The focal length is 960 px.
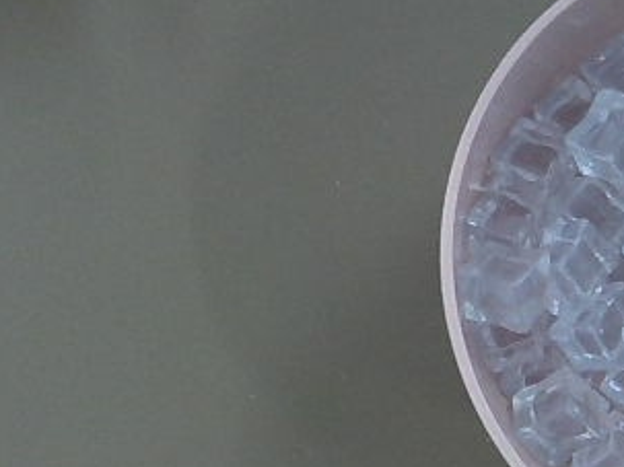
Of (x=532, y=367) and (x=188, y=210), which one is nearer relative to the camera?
(x=532, y=367)

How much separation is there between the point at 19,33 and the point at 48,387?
5.38 inches

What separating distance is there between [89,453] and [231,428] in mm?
53

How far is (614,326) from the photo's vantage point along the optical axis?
30.6 centimetres

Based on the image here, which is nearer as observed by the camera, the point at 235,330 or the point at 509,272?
the point at 509,272

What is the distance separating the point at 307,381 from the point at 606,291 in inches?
4.55

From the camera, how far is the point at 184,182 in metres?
0.372

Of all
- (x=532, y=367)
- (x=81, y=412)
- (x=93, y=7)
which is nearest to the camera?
(x=532, y=367)

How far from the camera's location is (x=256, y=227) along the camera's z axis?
1.207 ft

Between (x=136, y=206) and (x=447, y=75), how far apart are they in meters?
0.130

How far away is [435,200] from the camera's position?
0.369 meters

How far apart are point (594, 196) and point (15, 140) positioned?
0.216 meters

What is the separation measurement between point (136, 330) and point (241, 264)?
4.6 centimetres

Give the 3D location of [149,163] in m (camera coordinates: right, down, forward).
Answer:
(-0.062, -0.026, 0.373)

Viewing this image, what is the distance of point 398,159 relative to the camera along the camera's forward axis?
0.372 meters

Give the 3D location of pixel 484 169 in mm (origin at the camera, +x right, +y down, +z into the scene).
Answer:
(54, -20, 299)

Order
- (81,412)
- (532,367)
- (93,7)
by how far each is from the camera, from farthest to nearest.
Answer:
(93,7)
(81,412)
(532,367)

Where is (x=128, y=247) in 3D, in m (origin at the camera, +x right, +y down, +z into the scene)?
(-0.069, 0.006, 0.368)

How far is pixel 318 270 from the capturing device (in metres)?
0.365

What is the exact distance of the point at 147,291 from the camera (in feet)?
1.196

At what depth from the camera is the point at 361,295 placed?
36.3cm

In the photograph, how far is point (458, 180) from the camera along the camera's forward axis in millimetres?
276
